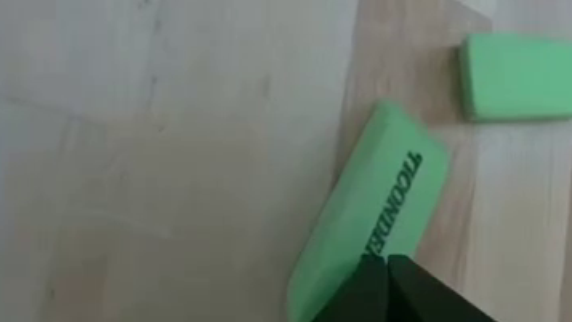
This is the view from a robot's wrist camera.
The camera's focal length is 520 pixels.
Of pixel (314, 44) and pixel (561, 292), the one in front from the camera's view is pixel (314, 44).
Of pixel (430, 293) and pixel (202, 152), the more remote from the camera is pixel (202, 152).
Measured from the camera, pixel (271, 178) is 11 centimetres away.
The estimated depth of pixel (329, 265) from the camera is 11 centimetres.
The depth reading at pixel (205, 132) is 11 centimetres.
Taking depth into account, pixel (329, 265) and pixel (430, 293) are 3 centimetres apart.
